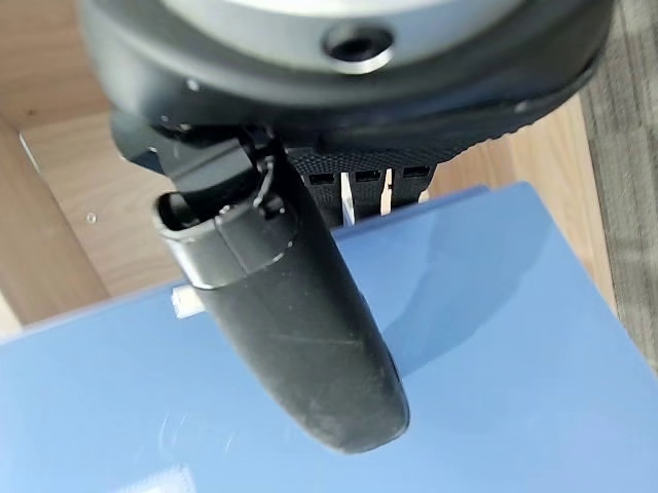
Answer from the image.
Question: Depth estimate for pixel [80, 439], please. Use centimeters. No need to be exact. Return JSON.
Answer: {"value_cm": 12}

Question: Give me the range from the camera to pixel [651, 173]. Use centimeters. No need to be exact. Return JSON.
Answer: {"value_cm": 51}

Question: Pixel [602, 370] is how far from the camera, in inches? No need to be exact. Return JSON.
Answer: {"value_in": 5}

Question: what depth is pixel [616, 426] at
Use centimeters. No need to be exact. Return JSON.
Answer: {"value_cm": 12}

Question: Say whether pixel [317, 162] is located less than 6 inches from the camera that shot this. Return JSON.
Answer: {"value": true}

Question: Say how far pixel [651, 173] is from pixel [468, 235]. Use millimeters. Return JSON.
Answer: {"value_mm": 624}

